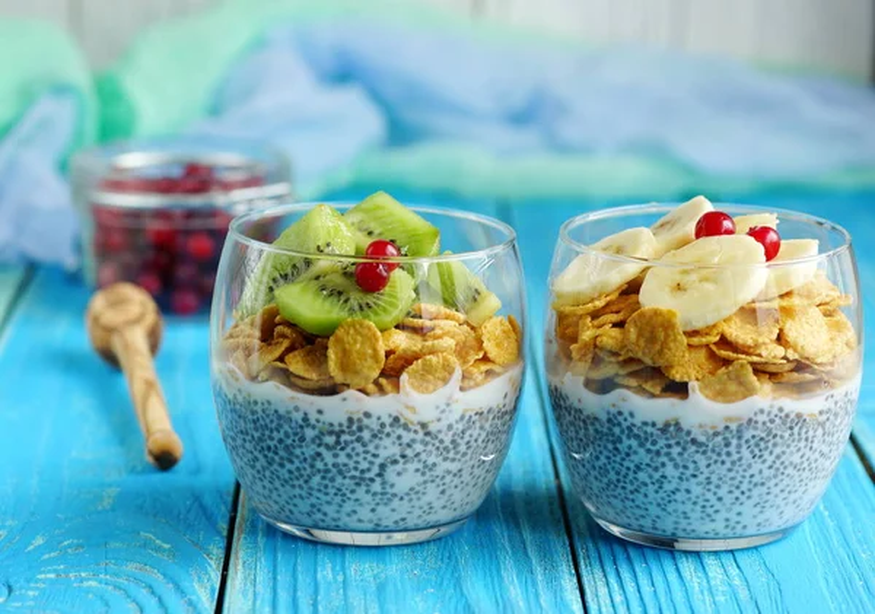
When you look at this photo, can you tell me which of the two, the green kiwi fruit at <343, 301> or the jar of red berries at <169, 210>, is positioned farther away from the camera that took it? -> The jar of red berries.
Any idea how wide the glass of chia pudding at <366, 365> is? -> About 8.2 cm.
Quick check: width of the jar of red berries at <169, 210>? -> About 7.2 cm.
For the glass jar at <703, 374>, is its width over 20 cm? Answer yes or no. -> No.
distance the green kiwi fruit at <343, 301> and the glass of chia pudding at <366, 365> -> About 1.8 cm.
